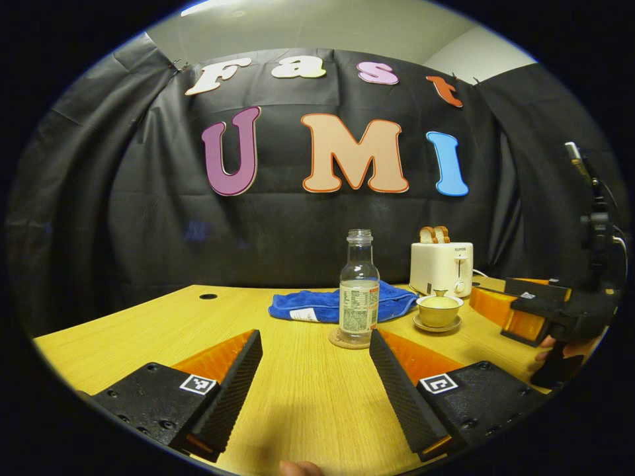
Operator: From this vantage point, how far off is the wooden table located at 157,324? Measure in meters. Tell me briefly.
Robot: About 0.307 m from the camera.
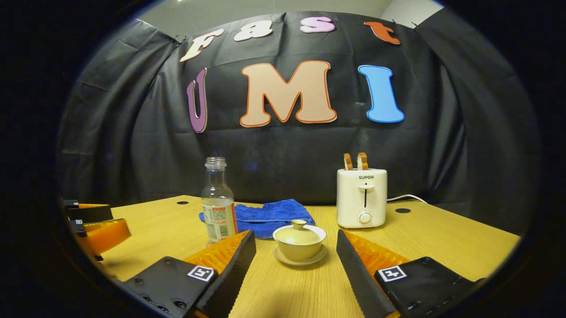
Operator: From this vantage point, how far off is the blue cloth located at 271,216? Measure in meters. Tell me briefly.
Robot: About 0.406 m from the camera.
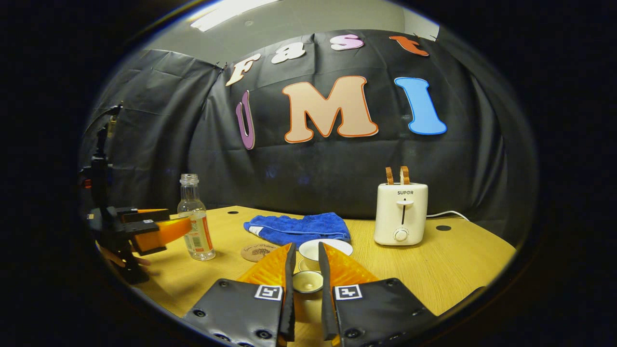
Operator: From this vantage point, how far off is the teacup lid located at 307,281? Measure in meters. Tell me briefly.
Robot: About 0.093 m from the camera.
